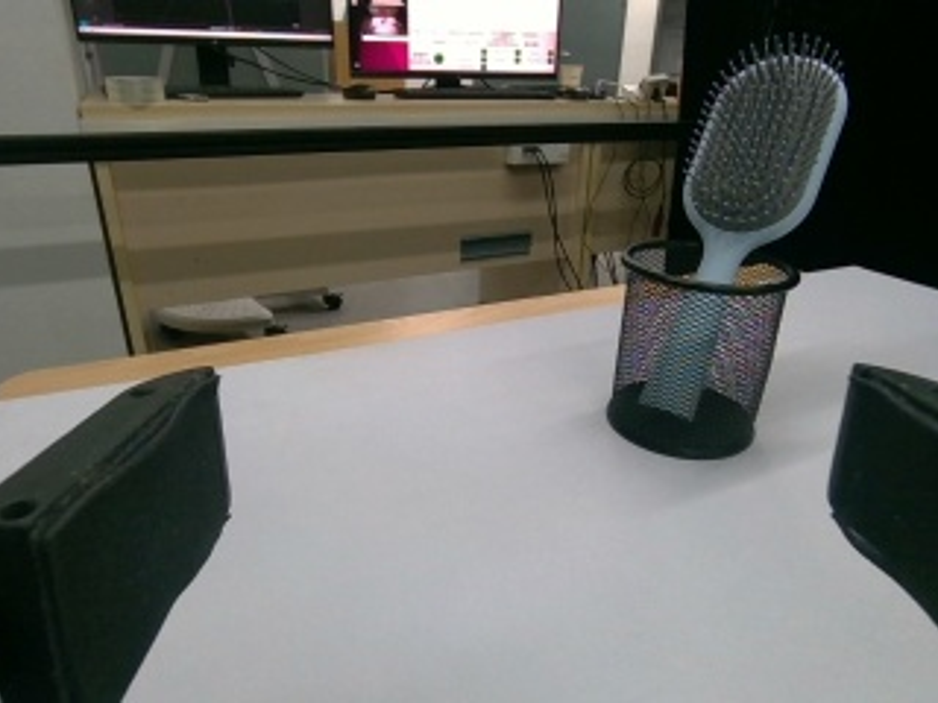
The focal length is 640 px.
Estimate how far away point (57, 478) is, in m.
0.062
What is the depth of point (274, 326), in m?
1.968
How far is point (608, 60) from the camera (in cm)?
307.3
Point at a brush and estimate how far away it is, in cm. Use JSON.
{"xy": [775, 112], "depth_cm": 34.3}
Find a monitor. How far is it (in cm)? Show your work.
Position in the image: (447, 42)
Edges: (350, 43), (558, 43)
Apparent size = 558 - 350 = 208 px
Real size ~ 59.2 cm
Depth = focal length * real size / apparent size = 640 * 59.2 / 208 = 182.2 cm
